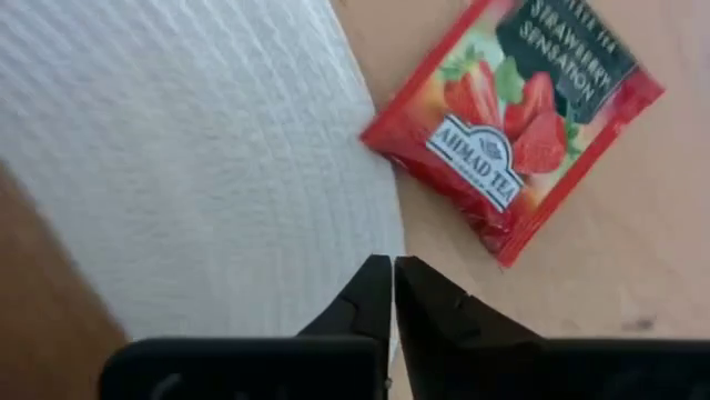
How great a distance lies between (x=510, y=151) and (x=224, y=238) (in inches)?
3.77

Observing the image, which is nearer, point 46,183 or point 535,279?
point 46,183

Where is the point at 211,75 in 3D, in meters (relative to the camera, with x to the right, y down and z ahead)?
(-0.043, -0.037, 0.104)

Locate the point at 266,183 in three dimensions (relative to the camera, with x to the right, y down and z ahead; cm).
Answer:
(-2.7, -0.5, 10.6)

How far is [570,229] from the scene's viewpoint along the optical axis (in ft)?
0.42

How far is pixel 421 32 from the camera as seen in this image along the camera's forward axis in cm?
10.9

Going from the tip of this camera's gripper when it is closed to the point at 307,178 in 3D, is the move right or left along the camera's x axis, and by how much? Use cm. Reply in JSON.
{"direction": "left", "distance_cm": 2.5}

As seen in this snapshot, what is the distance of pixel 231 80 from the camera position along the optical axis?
0.345 feet

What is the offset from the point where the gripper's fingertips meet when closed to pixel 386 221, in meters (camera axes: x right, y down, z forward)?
(-0.001, -0.012, 0.005)

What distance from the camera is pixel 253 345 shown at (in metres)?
0.04

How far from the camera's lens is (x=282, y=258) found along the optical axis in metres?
0.11

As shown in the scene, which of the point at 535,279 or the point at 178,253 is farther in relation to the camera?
the point at 535,279

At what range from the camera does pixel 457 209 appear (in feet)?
0.39

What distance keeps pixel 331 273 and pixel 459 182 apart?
51 millimetres

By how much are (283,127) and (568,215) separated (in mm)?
103

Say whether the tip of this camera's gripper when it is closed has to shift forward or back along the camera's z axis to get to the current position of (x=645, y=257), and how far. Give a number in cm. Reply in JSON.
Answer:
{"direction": "forward", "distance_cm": 2.3}

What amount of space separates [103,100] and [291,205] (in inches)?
2.45

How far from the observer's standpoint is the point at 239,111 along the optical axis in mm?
107

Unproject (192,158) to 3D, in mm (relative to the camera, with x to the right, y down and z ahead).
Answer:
(-48, -12, 103)

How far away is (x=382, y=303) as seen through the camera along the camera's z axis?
0.231ft

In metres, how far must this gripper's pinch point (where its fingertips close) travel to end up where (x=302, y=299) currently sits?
0.03

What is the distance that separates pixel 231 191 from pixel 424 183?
60mm

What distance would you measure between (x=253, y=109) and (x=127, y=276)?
2.52 inches

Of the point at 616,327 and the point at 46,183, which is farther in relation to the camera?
the point at 616,327

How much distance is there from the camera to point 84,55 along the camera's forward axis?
0.10m
